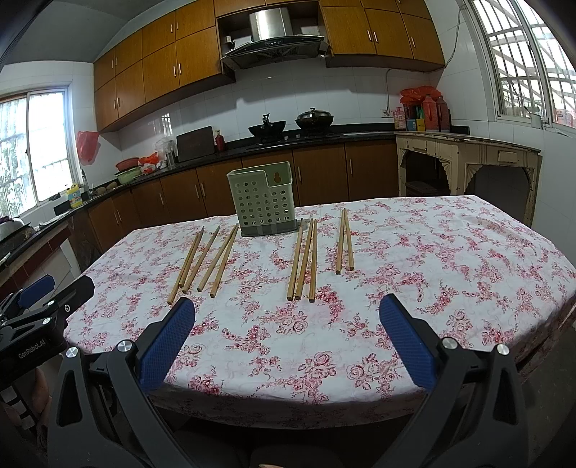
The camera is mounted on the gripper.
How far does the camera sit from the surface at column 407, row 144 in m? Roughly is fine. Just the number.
1.2

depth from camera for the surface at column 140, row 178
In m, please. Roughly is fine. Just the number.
1.7

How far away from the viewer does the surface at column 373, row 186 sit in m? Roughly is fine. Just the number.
1.6

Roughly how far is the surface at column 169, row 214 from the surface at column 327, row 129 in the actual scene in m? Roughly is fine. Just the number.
1.6

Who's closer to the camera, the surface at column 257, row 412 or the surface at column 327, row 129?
surface at column 257, row 412

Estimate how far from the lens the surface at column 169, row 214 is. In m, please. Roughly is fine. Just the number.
1.8

